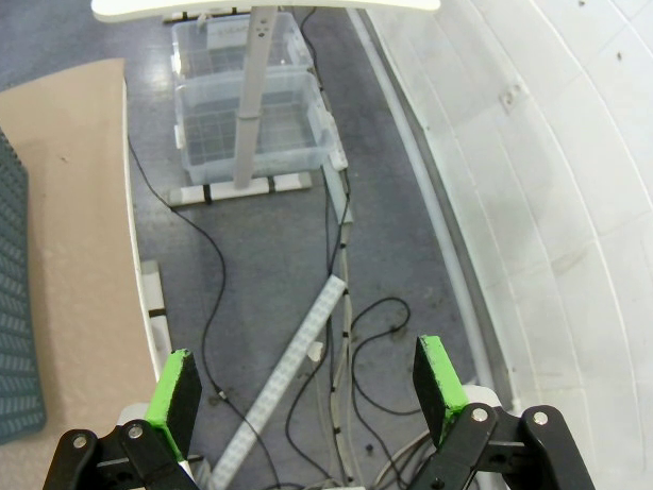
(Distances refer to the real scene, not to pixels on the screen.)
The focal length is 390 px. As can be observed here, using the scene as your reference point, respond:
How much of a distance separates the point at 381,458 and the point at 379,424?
4.69 inches

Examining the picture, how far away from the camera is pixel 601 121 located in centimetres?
75.5

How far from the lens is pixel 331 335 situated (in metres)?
1.23

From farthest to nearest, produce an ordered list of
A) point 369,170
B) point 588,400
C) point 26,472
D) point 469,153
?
1. point 369,170
2. point 469,153
3. point 588,400
4. point 26,472

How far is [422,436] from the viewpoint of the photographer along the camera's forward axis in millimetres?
1184

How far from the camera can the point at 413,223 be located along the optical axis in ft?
4.75

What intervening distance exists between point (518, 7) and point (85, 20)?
1.91m

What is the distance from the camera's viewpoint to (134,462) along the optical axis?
74 mm

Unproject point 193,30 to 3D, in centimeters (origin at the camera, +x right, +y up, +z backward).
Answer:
(-57.0, 92.5, -141.8)

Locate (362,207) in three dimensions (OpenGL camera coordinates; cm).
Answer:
(13.1, 13.7, -141.8)

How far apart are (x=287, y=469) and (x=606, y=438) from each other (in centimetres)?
99.5

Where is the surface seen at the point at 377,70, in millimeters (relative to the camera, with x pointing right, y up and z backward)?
(237, 820, -1686)

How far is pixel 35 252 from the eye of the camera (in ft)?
1.00

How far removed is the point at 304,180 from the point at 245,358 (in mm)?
655

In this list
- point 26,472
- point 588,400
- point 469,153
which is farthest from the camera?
point 469,153

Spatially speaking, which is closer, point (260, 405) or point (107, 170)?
point (107, 170)

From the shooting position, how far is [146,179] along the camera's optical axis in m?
1.26

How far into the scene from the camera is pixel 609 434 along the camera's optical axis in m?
0.82

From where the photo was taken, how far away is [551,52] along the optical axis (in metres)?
0.84

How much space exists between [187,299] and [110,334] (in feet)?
2.97

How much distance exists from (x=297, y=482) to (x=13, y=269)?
1.08 meters

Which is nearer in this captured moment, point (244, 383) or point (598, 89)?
point (598, 89)

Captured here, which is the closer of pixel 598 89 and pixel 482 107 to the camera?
pixel 598 89
